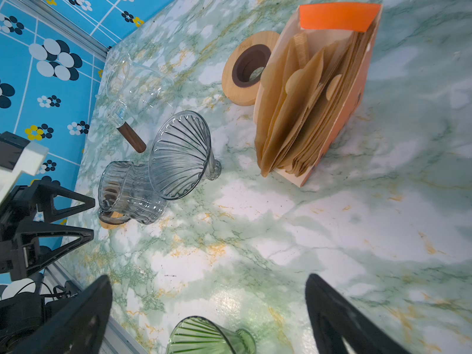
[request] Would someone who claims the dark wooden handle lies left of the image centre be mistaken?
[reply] No.
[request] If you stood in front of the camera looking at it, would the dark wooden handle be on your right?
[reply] Yes.
